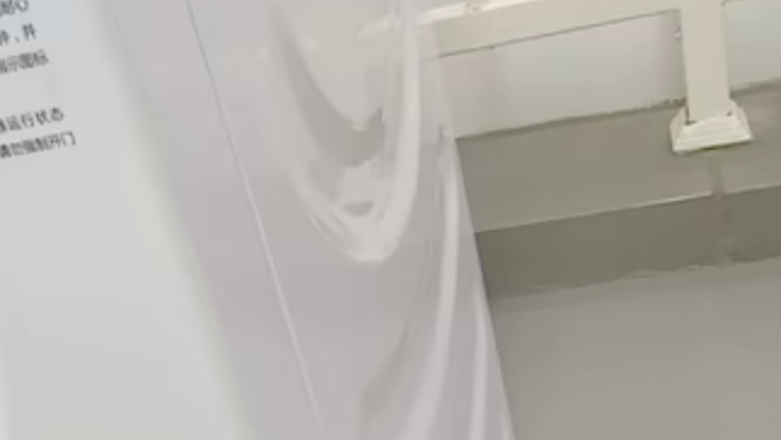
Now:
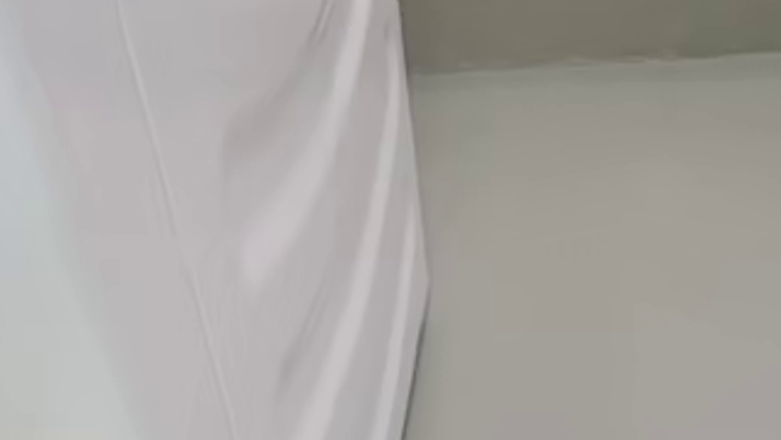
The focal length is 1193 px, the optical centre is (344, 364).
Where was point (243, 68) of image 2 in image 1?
[369, 345]
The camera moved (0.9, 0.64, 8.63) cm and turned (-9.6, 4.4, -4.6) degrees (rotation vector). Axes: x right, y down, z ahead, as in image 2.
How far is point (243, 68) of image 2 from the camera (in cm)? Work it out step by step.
In image 1: (369, 345)
Lens distortion: small
Without the rotation = (369, 345) rotated by (9.6, -4.4, 4.6) degrees = (286, 141)
Disparity in y = 141 − 68 = 73 px
Pixels from centre = 141 − 364 = -223 px
Depth = (focal length × move down − pixels from centre × move ahead) / disparity = (1193 × 0.64 − (-223) × 8.63) / 73 = (763.52 − (-1924.49)) / 73 = 2688.01 / 73 = 36.8 cm
